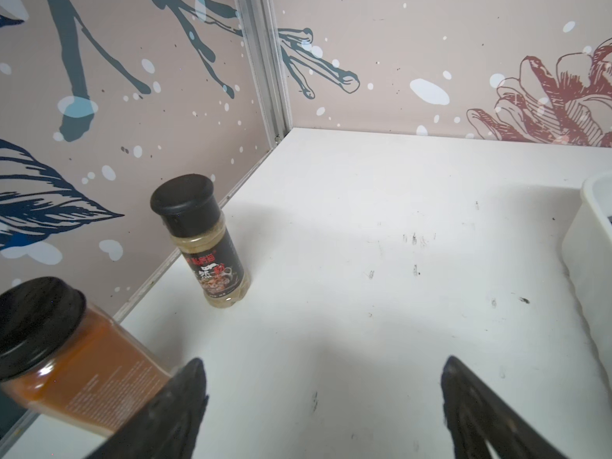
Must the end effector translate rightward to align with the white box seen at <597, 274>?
Yes
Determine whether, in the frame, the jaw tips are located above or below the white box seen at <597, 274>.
Below
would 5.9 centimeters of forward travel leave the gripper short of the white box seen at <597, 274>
Yes
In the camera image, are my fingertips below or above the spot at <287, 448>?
Above
